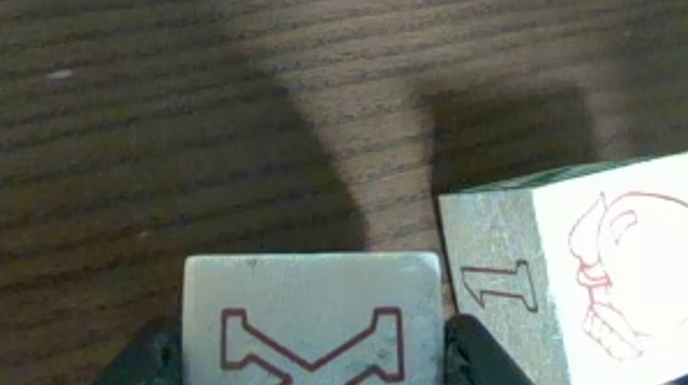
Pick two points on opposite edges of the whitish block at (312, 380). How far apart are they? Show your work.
Physical span: about 2.8 cm
Endpoints: (185, 380), (442, 380)
Span in pixels = 442 - 185 = 257 px
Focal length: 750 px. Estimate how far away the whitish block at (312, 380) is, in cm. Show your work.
Distance = focal length * physical span / span in pixels = 750 * 2.8 / 257 = 8.2 cm
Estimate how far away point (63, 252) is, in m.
0.107
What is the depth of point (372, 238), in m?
0.123
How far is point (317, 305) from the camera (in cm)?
8.4
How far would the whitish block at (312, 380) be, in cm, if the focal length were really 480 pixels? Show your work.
Distance = focal length * physical span / span in pixels = 480 * 2.8 / 257 = 5.2 cm
